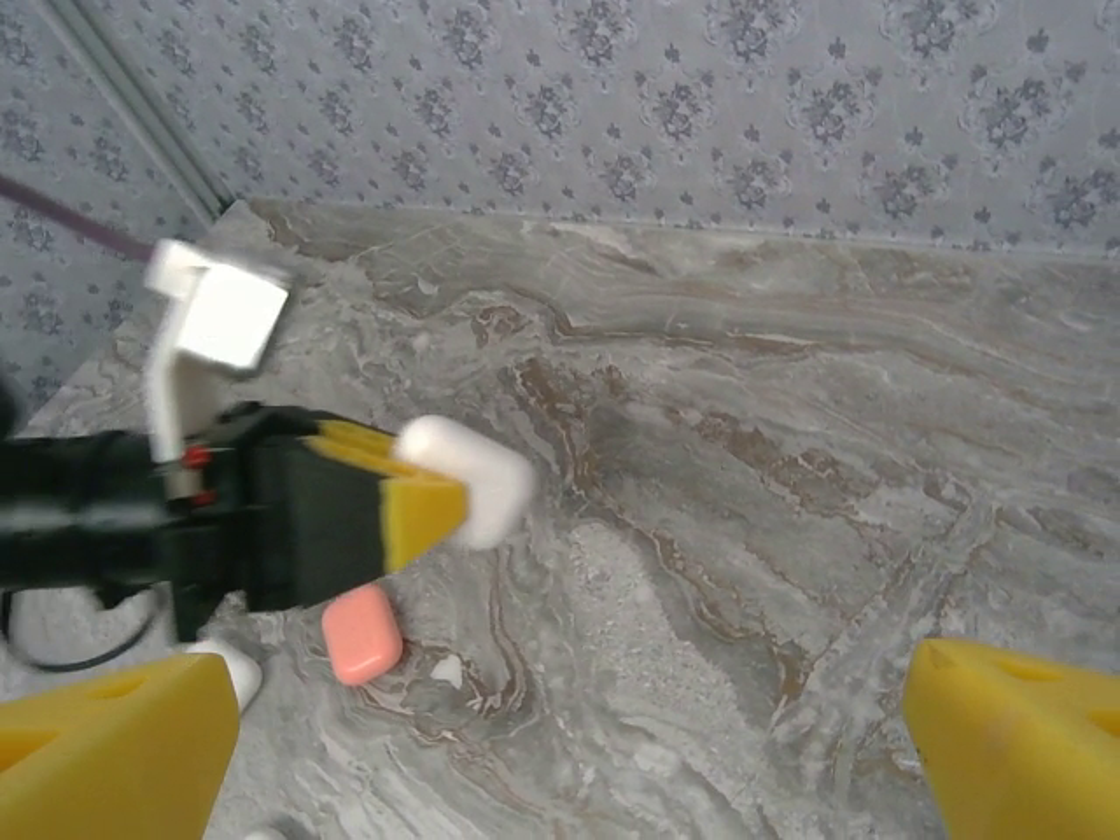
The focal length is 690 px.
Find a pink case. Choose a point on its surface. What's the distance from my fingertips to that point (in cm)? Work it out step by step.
Where the fingertips would meet: pixel (570, 678), depth: about 9.4 cm
Pink case: pixel (359, 622), depth: about 42.5 cm
Forward = object depth - fingertip depth = 42.5 - 9.4 = 33.1 cm
Right of the fingertips: about -12.8 cm
Down from the fingertips: about 9.1 cm
Straight-line distance = sqrt(forward^2 + right^2 + down^2) = sqrt(33.1^2 + (-12.8)^2 + 9.1^2) = 36.6 cm
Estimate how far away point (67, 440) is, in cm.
24.1
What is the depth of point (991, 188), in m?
0.480
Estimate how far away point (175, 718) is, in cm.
8.2
